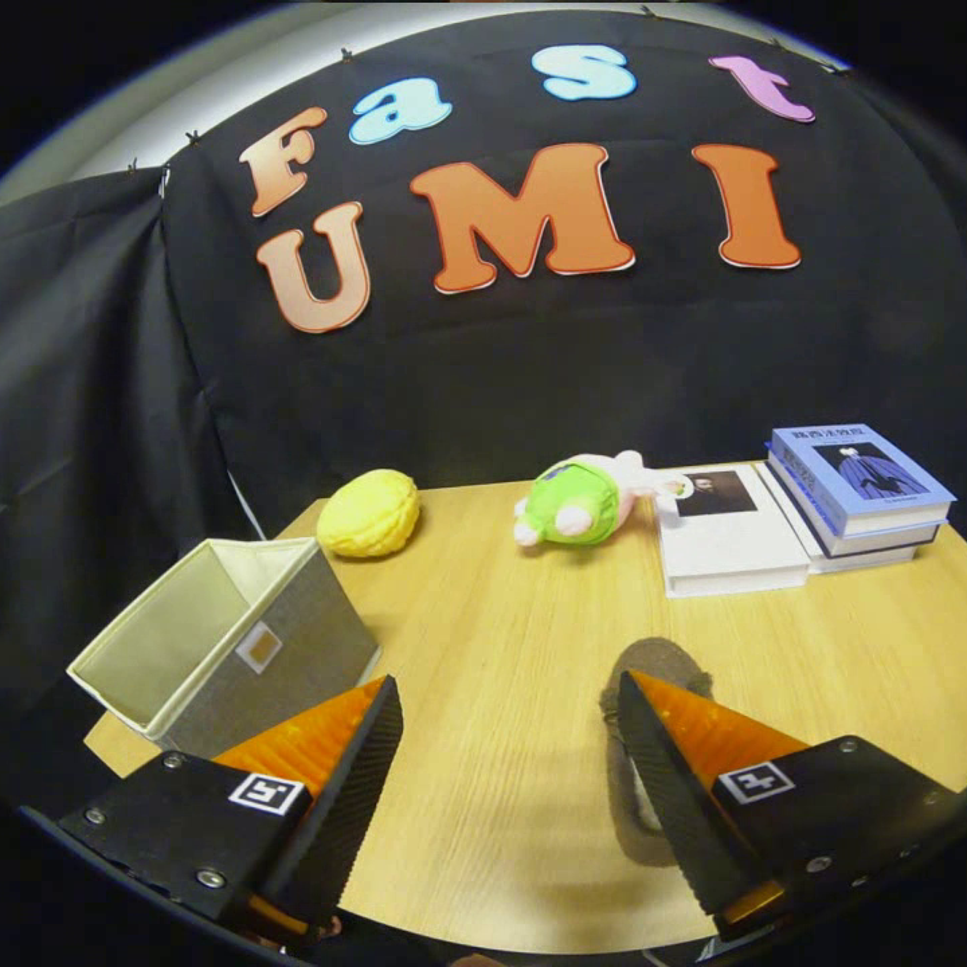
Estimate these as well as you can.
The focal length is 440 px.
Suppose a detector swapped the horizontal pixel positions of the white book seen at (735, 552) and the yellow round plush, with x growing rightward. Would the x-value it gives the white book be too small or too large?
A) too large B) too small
B
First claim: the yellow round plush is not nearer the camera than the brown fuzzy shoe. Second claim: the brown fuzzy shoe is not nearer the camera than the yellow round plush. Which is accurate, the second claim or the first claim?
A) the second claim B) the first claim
B
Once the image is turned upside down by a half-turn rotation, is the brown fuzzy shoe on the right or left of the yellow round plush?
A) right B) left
B
